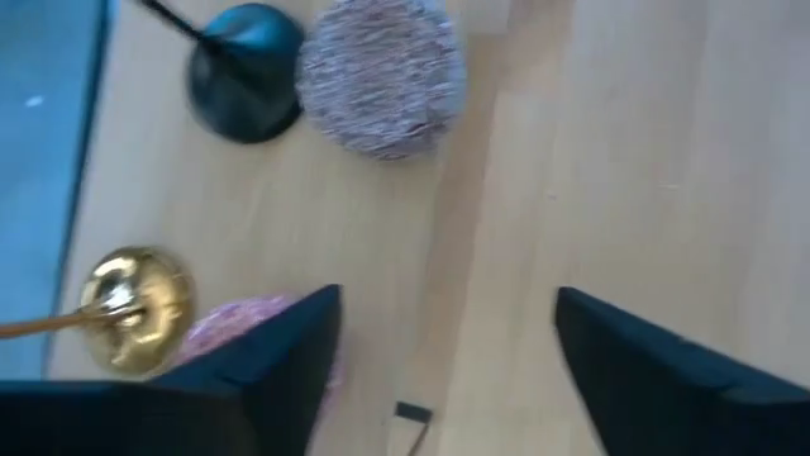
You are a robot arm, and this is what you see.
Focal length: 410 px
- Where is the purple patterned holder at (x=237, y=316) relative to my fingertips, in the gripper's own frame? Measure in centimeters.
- Left 7.6 cm, then down 2.8 cm, then forward 3.9 cm.
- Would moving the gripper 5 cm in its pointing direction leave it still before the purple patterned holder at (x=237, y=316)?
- No.
